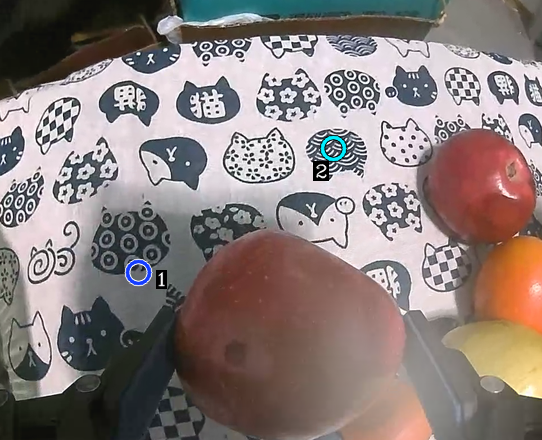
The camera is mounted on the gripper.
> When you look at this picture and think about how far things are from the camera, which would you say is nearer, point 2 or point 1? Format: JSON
{"estimate": "point 1"}
